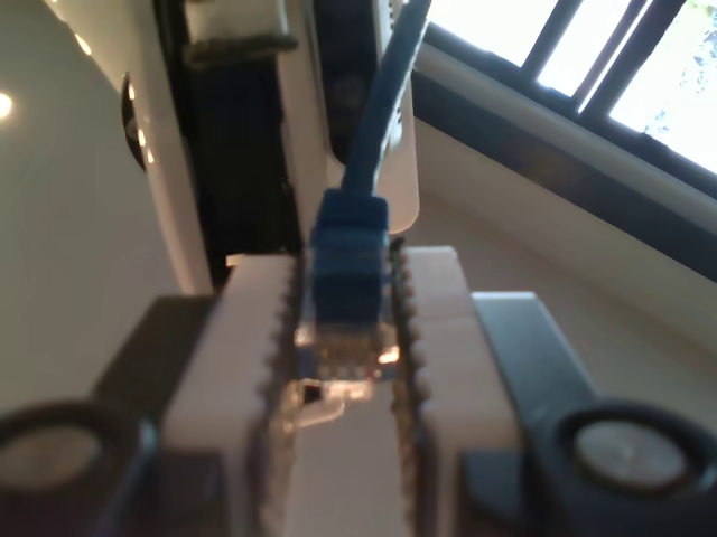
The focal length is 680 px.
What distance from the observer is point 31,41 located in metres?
2.07

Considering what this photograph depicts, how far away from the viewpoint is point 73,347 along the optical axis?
6.237 ft

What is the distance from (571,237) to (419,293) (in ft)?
7.22

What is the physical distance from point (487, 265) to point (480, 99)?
20.67 inches

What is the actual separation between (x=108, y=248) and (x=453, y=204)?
1.08m

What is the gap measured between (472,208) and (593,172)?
0.38 m

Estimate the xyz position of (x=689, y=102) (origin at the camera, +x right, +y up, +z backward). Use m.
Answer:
(1.077, 0.552, -2.220)

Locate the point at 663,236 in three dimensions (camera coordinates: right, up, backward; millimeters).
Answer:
(948, 113, -2116)

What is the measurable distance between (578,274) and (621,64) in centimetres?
69.3

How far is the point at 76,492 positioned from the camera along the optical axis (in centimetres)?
6.2

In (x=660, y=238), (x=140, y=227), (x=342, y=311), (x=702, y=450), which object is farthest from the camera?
(x=660, y=238)

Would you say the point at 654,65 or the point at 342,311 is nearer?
the point at 342,311

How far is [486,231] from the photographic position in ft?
7.41

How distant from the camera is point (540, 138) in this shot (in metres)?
2.10

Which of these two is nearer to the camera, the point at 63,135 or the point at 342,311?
the point at 342,311

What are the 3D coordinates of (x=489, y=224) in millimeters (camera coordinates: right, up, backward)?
(439, 161, -2246)

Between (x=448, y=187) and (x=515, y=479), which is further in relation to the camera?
(x=448, y=187)

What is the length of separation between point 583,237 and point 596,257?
8.1 cm

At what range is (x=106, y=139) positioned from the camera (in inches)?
79.60

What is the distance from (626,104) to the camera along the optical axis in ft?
7.39

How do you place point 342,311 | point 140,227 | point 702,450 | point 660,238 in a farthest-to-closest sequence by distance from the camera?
1. point 660,238
2. point 140,227
3. point 342,311
4. point 702,450

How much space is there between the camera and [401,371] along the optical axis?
3.75 inches

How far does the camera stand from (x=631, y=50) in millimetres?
2203
